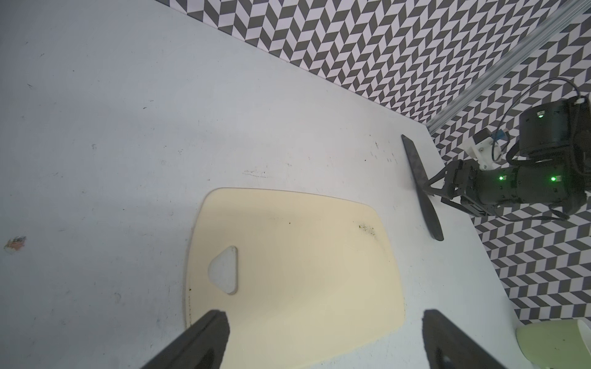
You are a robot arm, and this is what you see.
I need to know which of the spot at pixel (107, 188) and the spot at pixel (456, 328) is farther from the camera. spot at pixel (107, 188)
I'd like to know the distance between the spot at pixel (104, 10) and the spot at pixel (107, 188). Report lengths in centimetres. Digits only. 27.2
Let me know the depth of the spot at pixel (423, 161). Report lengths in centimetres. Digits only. 63.2
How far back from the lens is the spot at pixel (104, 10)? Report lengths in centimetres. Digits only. 29.4
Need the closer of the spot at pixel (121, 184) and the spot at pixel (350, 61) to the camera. spot at pixel (121, 184)
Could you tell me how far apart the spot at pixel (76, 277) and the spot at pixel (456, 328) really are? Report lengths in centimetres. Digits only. 25.4
